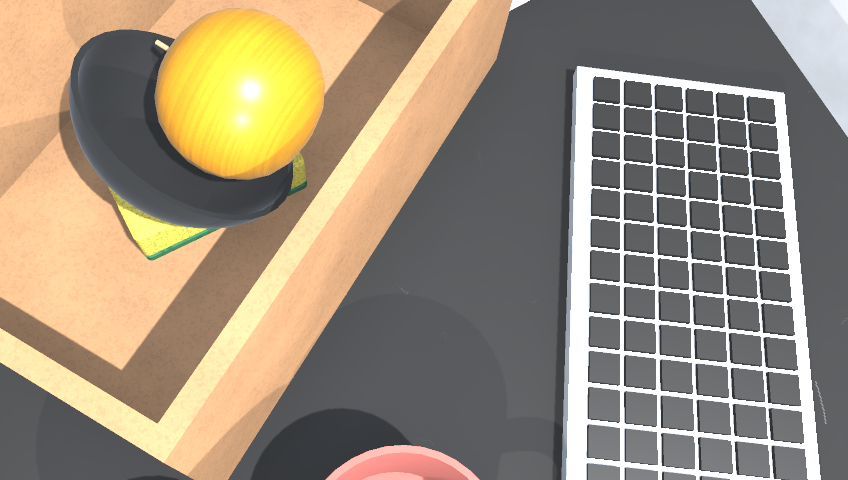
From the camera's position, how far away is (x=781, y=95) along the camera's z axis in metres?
0.486

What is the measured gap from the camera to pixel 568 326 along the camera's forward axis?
425 mm

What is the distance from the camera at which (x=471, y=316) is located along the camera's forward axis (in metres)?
0.431

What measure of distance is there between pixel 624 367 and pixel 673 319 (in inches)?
1.52

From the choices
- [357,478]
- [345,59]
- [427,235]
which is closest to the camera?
[357,478]

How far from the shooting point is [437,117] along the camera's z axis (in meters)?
0.417

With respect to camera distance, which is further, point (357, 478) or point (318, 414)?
point (318, 414)

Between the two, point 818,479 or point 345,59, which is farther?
point 345,59

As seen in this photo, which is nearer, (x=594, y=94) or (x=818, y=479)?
(x=818, y=479)

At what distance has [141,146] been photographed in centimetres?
38.9

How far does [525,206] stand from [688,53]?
15.9 cm

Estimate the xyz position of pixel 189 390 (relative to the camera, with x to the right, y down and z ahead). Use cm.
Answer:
(-8.5, 5.4, 28.6)

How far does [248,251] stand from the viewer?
1.417 feet

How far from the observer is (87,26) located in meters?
0.428

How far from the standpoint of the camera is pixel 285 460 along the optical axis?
39.4cm

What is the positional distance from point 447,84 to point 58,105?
0.218 meters

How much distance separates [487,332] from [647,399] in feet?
0.292

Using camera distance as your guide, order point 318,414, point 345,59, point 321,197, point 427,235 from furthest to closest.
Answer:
point 345,59 > point 427,235 > point 318,414 > point 321,197

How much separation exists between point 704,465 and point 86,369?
1.030ft

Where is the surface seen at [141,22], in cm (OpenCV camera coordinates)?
(-16.8, -12.9, 47.1)

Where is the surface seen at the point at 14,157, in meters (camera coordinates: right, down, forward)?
(-0.221, -0.044, 0.426)

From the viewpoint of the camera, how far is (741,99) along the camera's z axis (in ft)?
1.573

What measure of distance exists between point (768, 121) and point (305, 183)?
27.8 centimetres
